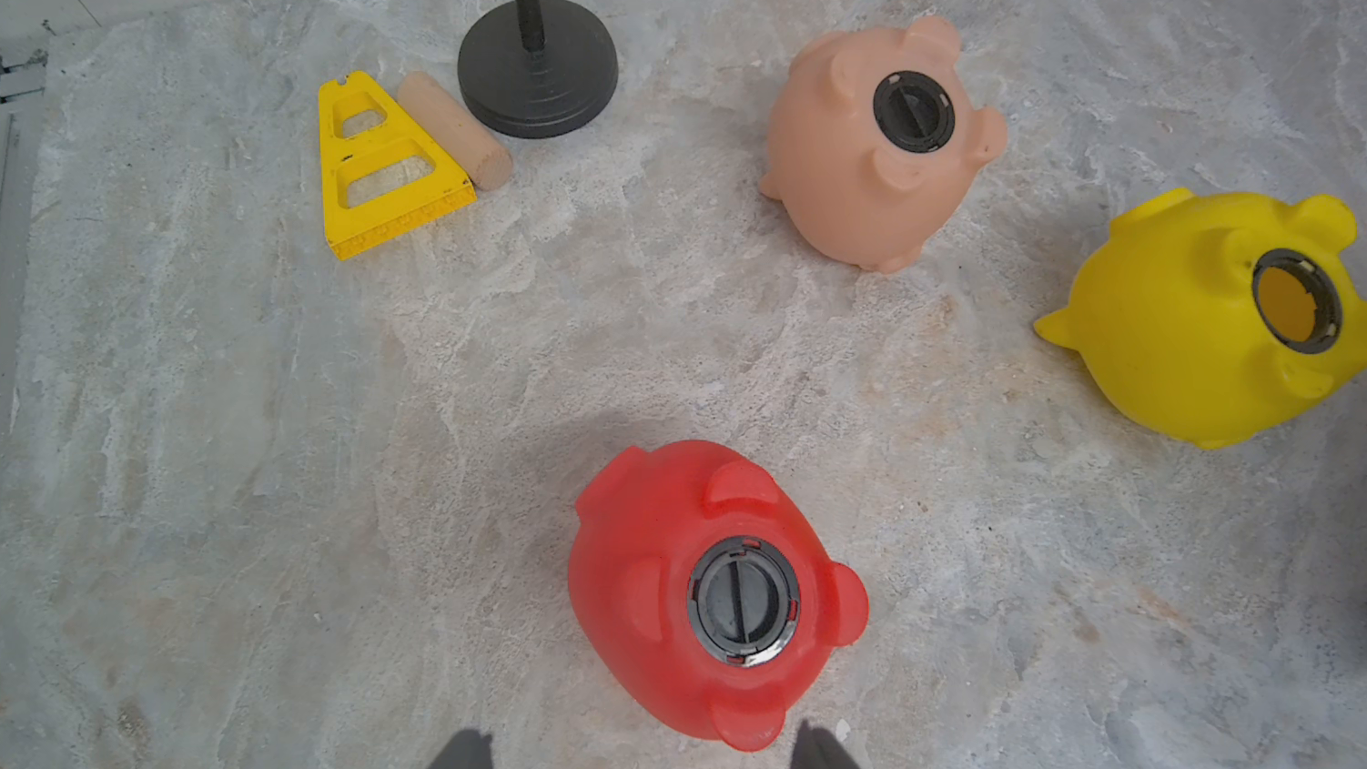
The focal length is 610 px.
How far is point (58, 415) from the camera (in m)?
0.348
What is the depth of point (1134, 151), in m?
0.410
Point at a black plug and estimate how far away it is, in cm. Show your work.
Pixel: (741, 599)
Edge pixels: (688, 598), (797, 604)
Size in pixels = √((797 - 688)² + (604 - 598)²) = 109 px
Real size ≈ 4.2 cm
Distance from the camera = focal length × real size / size in pixels = 610 × 4.2 / 109 = 23.5 cm
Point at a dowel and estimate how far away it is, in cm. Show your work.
Pixel: (454, 130)
Edge pixels: (403, 80), (505, 182)
Size in pixels = √((505 - 403)² + (182 - 80)²) = 144 px
Real size ≈ 9.9 cm
Distance from the camera = focal length × real size / size in pixels = 610 × 9.9 / 144 = 41.9 cm
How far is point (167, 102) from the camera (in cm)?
43.0
